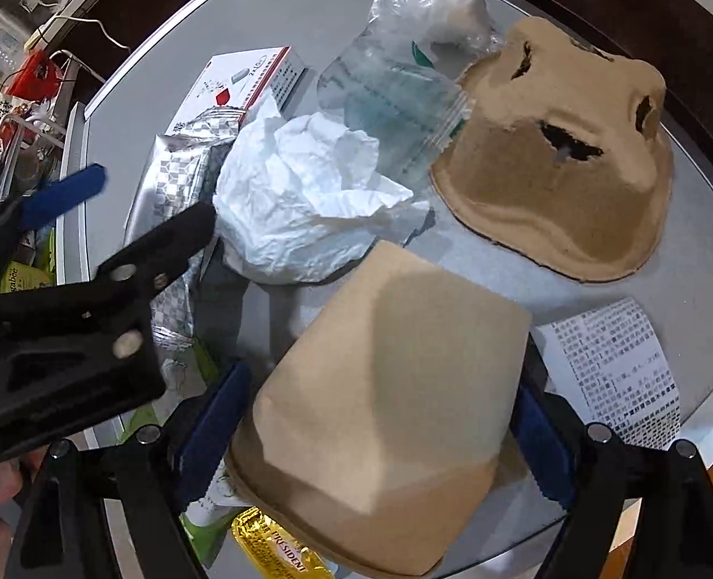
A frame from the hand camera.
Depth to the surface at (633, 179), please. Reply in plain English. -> It's roughly 7.1 centimeters from the lens.
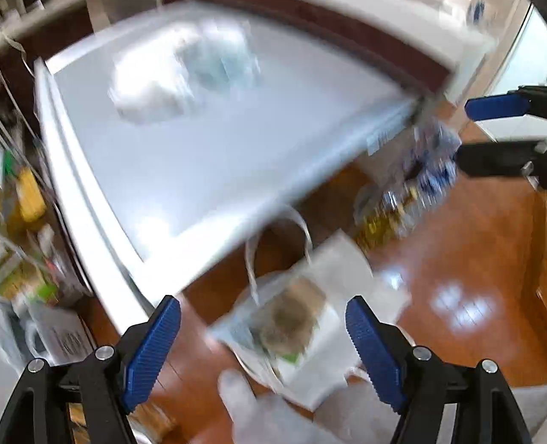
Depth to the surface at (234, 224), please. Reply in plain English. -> It's roughly 16.3 centimeters from the lens.
